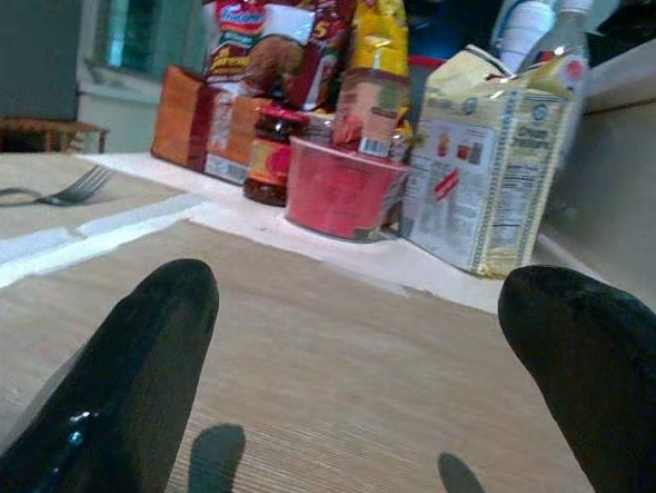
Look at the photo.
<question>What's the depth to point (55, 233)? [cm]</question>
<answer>Roughly 27.2 centimeters.</answer>
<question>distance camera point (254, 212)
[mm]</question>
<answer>Maybe 468 millimeters.</answer>
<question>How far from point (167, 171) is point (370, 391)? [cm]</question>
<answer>Close to 44.6 centimeters.</answer>
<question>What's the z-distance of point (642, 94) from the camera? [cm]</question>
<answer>The camera is 38.4 centimeters from point (642, 94).</answer>
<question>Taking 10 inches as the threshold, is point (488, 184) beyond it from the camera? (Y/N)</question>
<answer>Y</answer>
